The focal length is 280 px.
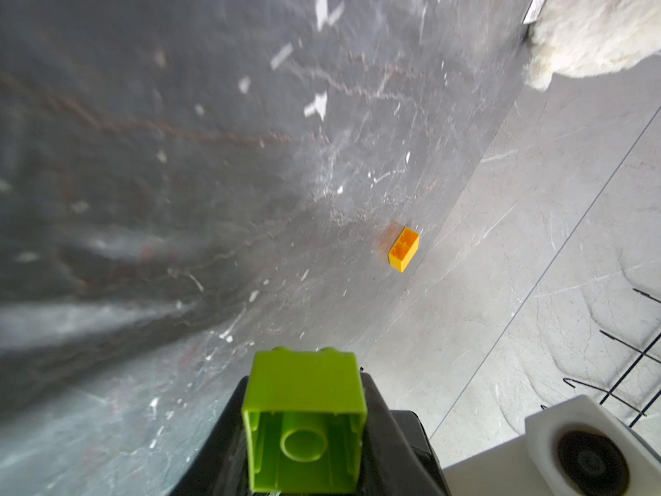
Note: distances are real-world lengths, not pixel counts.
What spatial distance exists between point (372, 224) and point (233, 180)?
0.432ft

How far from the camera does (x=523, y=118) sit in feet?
1.774

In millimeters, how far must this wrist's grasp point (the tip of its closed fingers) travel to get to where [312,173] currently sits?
74

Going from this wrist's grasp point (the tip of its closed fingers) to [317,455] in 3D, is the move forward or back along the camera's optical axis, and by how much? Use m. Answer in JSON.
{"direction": "back", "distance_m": 0.023}

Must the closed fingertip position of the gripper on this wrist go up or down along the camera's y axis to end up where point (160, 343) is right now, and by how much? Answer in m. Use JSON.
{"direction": "up", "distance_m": 0.019}

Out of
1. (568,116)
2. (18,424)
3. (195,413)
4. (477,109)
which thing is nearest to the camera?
(18,424)

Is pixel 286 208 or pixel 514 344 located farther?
pixel 514 344

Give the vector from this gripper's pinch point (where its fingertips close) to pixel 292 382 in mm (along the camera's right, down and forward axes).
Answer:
(-1, -15, -25)

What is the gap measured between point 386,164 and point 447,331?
1.725 feet

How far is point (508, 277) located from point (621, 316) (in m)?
0.154

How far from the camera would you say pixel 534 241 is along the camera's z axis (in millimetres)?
539

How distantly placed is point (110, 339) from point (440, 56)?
180mm

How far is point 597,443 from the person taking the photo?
0.112 metres

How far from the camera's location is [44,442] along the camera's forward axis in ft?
0.215

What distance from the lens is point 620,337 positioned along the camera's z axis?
1.616 feet

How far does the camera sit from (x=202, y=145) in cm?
6.1

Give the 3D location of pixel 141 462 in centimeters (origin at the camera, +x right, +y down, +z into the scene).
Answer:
(-7.5, 7.9, 10.6)

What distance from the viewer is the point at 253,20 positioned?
0.057 metres

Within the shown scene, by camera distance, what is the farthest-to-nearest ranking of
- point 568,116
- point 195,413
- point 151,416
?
point 568,116
point 195,413
point 151,416

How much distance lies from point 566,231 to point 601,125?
16.9cm

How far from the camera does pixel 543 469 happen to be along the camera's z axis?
0.120 meters

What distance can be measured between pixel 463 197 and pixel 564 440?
1.721 ft

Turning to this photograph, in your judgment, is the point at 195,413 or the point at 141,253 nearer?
the point at 141,253

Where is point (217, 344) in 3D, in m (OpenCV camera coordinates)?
(-0.046, 0.036, 0.109)

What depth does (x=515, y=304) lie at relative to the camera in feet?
1.810

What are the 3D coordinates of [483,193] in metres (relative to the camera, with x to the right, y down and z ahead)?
(0.294, -0.102, 0.570)

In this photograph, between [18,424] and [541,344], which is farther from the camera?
[541,344]
